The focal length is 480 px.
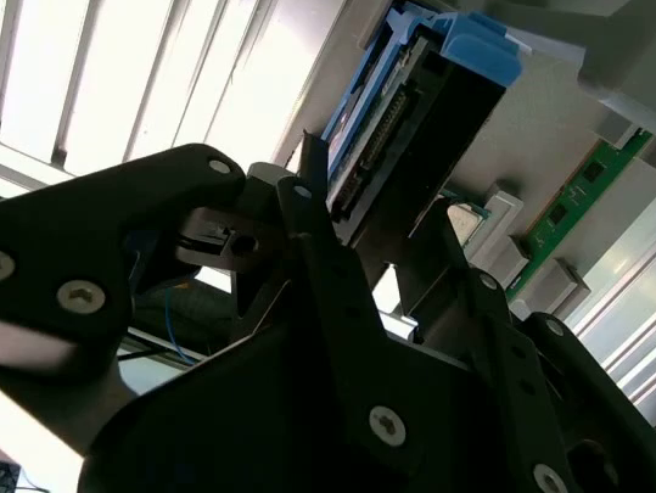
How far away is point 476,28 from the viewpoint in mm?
98

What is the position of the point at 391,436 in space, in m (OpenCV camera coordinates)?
(0.008, 0.025, 0.064)

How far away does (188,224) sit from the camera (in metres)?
0.10

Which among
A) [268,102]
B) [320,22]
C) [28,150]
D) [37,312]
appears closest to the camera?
[37,312]

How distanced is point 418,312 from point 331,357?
2.48 inches

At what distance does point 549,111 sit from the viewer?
252mm

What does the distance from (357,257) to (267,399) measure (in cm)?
3.7

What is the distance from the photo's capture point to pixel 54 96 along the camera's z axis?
26.6 cm

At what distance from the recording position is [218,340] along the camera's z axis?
4.324ft

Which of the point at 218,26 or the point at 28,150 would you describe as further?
the point at 28,150

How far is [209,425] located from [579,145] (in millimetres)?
263

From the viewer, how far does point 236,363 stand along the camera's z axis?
72mm

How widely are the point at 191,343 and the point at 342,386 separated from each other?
1.30 metres

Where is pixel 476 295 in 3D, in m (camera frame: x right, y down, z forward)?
(0.034, 0.011, 0.111)

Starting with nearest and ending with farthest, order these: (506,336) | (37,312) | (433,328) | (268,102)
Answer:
(37,312), (506,336), (433,328), (268,102)

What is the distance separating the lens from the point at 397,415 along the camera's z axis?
6.7 centimetres

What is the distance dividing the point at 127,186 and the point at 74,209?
1.2 cm

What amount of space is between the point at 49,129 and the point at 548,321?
0.28 m

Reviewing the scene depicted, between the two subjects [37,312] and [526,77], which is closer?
[37,312]

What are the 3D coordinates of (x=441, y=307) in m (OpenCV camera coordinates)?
(0.028, 0.015, 0.121)

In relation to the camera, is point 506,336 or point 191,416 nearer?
point 191,416

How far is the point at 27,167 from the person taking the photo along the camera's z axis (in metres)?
0.29

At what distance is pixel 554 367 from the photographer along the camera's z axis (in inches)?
4.34
